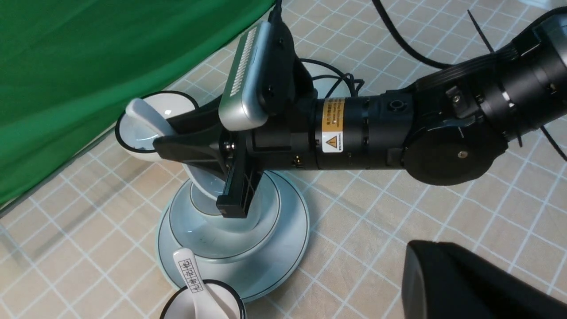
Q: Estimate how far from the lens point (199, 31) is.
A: About 0.676 m from the camera.
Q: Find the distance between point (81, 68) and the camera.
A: I'd say 0.552 m.
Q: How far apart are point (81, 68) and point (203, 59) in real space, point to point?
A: approx 0.203 m
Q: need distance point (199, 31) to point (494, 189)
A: The distance is about 0.508 m.
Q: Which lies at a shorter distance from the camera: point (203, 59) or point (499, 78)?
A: Point (499, 78) is closer.
